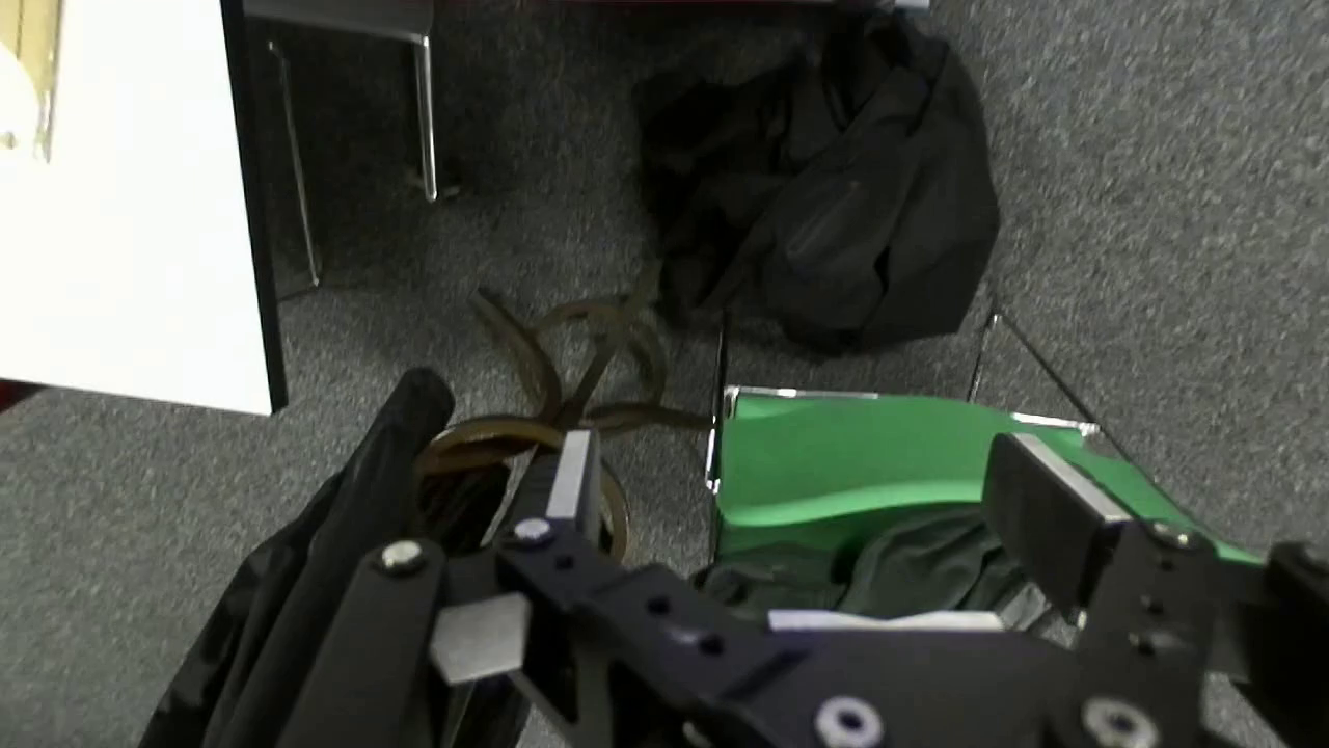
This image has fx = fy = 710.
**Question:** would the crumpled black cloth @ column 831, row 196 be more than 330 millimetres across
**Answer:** yes

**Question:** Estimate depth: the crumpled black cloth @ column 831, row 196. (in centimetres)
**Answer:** ~105.6 centimetres

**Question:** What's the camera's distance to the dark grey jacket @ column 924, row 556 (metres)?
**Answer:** ~1.004 metres

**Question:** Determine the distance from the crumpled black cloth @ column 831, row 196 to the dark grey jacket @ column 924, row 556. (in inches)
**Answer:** ~21.1 inches

